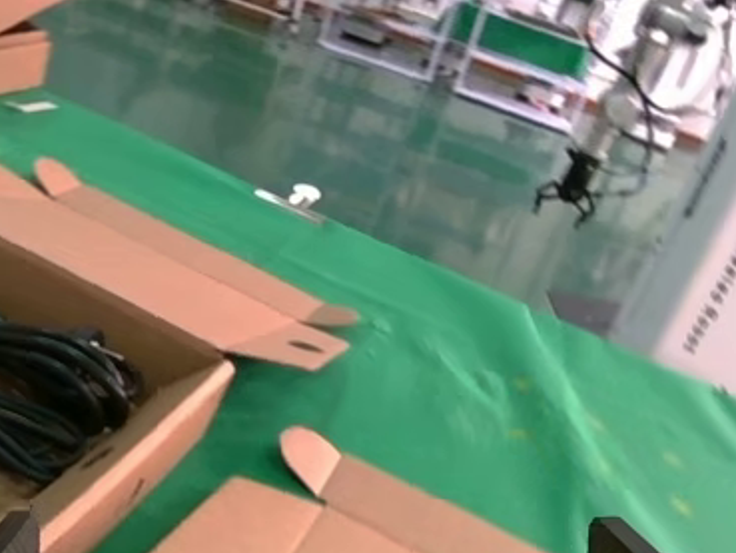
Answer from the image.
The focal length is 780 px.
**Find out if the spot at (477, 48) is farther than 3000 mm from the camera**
yes

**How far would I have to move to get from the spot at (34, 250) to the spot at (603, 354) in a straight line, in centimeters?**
48.3 cm

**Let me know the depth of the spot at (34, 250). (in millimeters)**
443 mm

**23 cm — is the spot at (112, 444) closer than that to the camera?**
no

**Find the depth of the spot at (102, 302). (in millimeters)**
429 mm

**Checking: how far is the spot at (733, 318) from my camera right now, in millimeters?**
1472 mm

